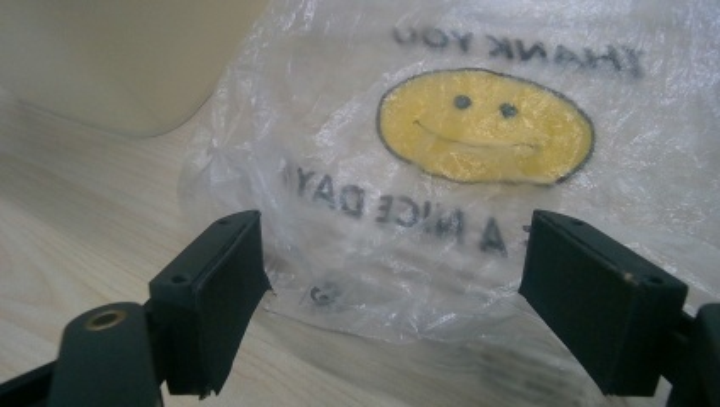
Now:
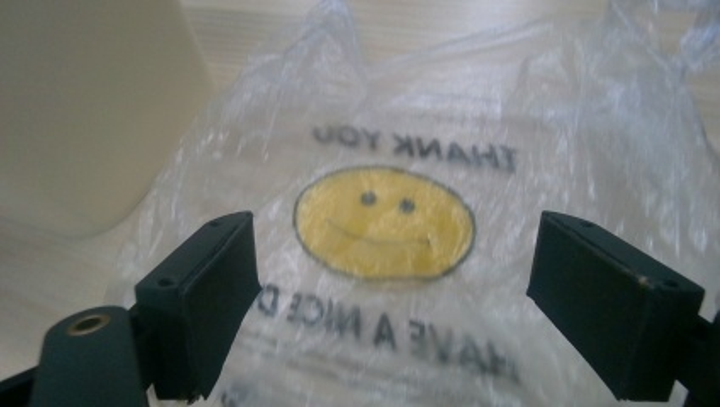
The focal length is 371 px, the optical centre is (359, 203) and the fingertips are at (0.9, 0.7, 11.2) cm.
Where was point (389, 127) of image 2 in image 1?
[482, 28]
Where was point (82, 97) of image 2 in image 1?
out of view
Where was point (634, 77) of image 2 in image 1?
out of view
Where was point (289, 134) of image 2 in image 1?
[366, 35]
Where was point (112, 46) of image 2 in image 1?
out of view
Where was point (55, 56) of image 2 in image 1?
out of view
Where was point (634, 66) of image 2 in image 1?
out of view
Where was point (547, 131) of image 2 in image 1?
[683, 30]
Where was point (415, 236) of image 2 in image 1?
[520, 142]
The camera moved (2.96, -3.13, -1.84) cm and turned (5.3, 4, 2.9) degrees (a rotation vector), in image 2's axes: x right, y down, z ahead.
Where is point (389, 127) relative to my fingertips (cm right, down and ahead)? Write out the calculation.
In image 1: (482, 28)
Lens distortion: small
Corrected for the turn = (482, 28) rotated by (-5.3, -4, -2.9) degrees = (442, 66)
Shift in y = 66 − 127 = -61 px
Pixels from centre = 66 − 203 = -137 px
Depth = (focal length × move down − pixels from centre × move ahead) ÷ shift = (371 × (-3.13) − (-137) × (-1.84)) ÷ (-61) = (-1161.23 − 252.08) ÷ (-61) = -1413.31 ÷ (-61) = 23.2 cm
Right of the camera = (x − centre x) × depth ÷ focal length = (389 − 359) × 23.2 ÷ 371 = 1.9 cm
Down from the camera = (y − centre y) × depth ÷ focal length = (127 − 203) × 23.2 ÷ 371 = -4.8 cm
Offset = (right, down, depth) − fingertips = (1.9, -4.8, 23.2) − (0.9, 0.7, 11.2) = (1.0, -5.5, 12.0) cm
Between the fingers? no
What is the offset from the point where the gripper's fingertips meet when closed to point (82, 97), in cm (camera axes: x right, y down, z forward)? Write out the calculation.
In image 1: out of view, so can't triangulate
Estimated depth ≈ 17.2 cm
Right of the camera ≈ -13.0 cm
Down from the camera ≈ -5.0 cm
Offset = (right, down, depth) − fingertips = (-13.0, -5.0, 17.2) − (0.9, 0.7, 11.2) = (-13.9, -5.7, 6.0) cm
Between the fingers? no
